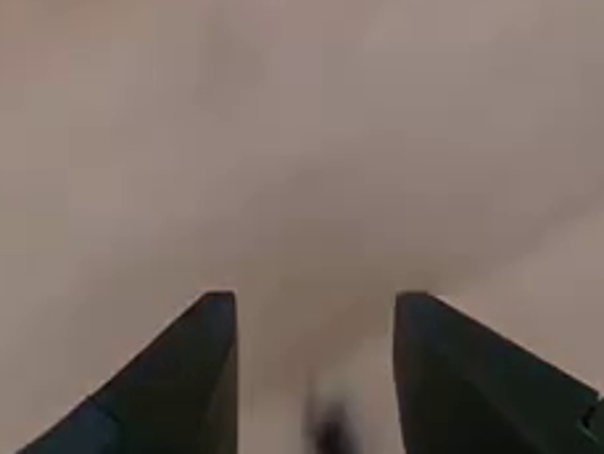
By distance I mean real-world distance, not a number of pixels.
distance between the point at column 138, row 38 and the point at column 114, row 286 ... 5.8 centimetres.
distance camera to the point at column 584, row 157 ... 20.1 centimetres.
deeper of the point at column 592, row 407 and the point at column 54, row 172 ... The point at column 54, row 172.
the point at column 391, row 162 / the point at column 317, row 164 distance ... 1.7 centimetres.
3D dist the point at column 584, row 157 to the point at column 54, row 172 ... 12.3 centimetres.
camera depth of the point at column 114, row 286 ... 19.7 centimetres.
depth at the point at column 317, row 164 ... 19.8 centimetres.
